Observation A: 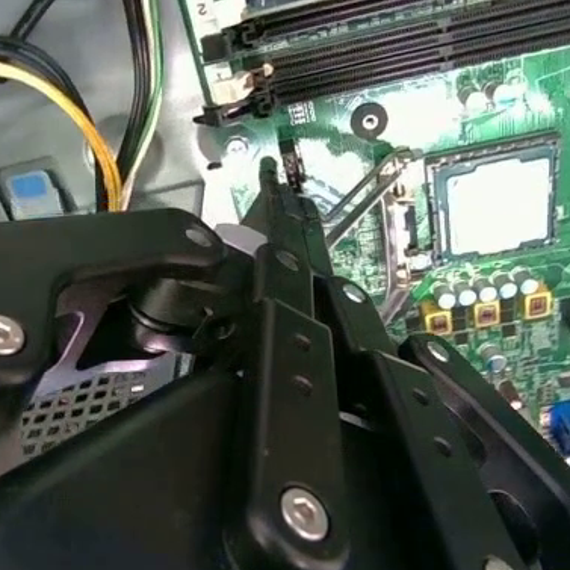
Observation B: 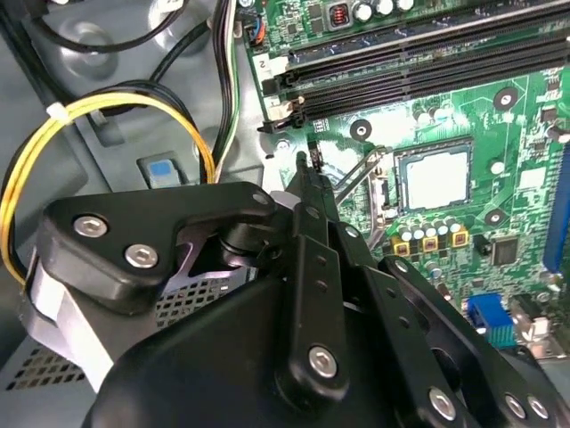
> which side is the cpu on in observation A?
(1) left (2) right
(2) right
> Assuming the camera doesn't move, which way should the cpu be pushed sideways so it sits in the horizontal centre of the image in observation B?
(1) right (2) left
(2) left
